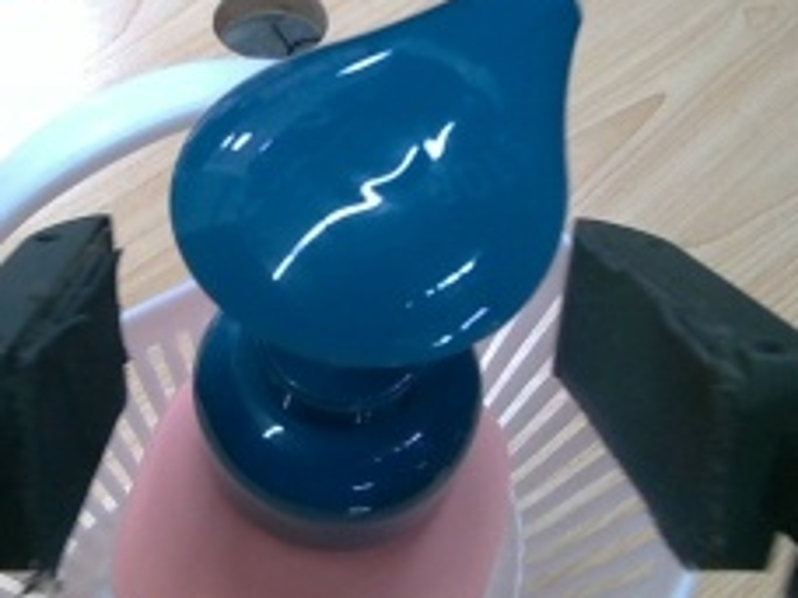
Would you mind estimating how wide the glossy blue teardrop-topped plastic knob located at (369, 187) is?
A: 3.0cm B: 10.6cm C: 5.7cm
A
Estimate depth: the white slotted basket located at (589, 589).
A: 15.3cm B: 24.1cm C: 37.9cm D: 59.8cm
A
